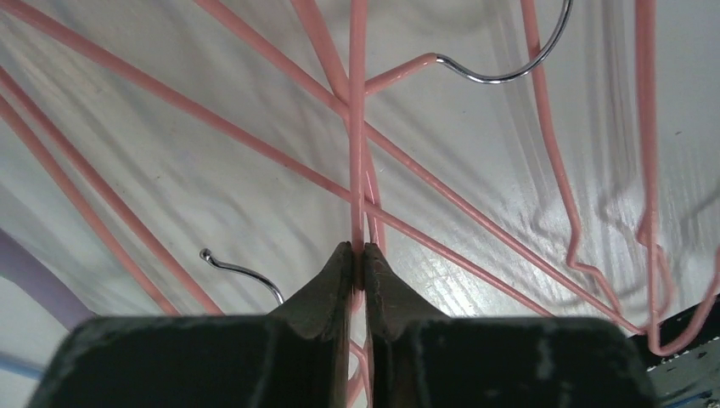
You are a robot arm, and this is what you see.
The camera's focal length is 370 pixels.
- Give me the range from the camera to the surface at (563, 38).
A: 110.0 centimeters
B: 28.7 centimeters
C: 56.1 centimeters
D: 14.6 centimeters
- D: 14.6 centimeters
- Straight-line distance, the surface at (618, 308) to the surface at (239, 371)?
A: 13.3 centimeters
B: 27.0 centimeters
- B: 27.0 centimeters
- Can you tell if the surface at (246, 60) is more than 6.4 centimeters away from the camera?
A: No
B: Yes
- B: Yes
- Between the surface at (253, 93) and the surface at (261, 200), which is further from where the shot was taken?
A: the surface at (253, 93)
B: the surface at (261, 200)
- B: the surface at (261, 200)
